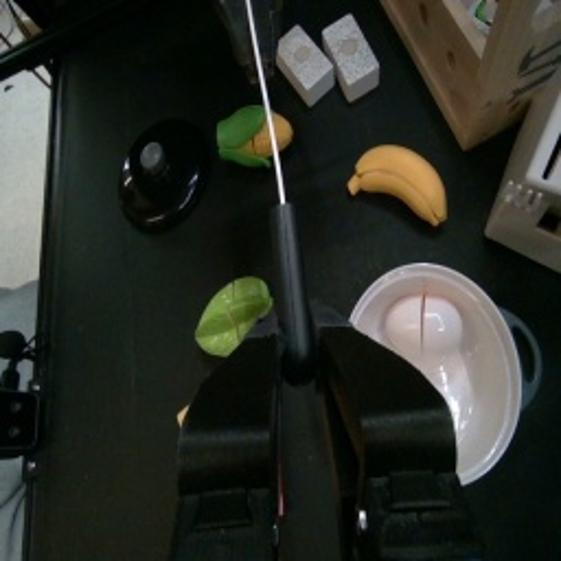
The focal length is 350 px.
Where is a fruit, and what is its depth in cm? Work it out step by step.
Location: (399, 172)
Endpoints: (358, 163), (446, 196)
Apparent size = √((446 − 358)² + (196 − 163)²) = 94 px
Real size ≈ 8.7 cm
Depth = focal length × real size / apparent size = 350 × 8.7 / 94 = 32.4 cm
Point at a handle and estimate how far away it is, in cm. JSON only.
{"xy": [531, 380], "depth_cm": 27.4}
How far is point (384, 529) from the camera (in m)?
0.07
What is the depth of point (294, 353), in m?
0.12
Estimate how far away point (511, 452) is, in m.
0.26
